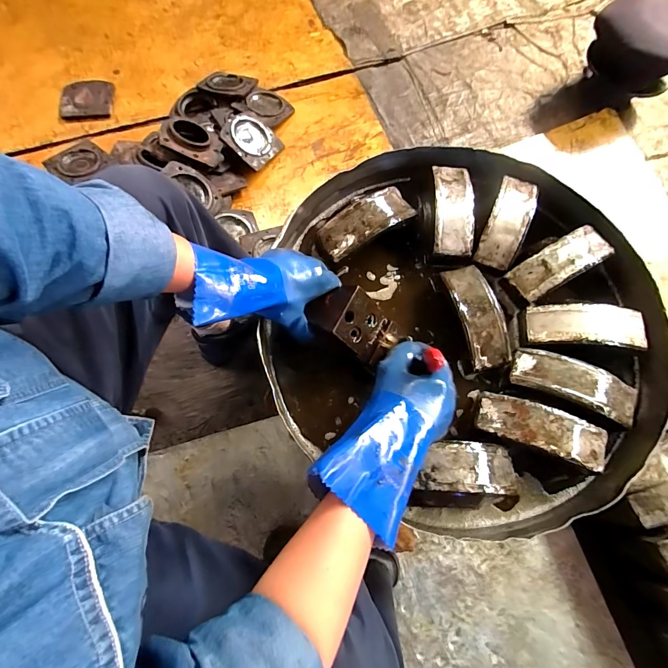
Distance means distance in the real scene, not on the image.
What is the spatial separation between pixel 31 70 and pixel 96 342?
1.545 metres

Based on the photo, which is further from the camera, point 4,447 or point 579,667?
point 579,667

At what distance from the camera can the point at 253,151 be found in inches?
42.17

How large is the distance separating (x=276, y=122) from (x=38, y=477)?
4.024 ft

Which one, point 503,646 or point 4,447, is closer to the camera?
point 4,447

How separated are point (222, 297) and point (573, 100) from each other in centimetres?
145.2

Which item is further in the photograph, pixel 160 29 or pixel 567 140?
pixel 160 29

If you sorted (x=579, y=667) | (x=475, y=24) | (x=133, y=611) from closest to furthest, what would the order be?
1. (x=133, y=611)
2. (x=579, y=667)
3. (x=475, y=24)

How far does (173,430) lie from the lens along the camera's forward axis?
2.726ft

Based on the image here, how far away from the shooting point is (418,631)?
2.318 feet

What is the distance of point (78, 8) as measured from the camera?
1.502 meters

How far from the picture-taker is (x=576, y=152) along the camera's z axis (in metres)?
1.157

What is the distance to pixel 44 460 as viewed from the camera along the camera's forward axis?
222 millimetres

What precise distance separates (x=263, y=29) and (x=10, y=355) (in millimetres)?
1627

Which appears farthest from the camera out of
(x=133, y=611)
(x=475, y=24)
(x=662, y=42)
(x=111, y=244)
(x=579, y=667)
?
(x=475, y=24)

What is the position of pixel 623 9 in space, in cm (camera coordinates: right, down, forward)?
(87.4, -98.0, 107.3)

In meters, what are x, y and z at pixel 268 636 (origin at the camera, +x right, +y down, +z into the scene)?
(-0.047, 0.213, 0.251)

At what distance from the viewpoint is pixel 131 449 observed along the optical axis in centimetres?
35.5

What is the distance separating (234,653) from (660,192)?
155.2cm

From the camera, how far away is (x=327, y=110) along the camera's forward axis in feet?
3.912

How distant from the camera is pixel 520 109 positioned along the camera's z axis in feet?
3.942

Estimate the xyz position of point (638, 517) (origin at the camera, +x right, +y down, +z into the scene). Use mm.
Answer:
(563, 339, 656)

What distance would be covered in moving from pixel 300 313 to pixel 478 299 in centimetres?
26.0
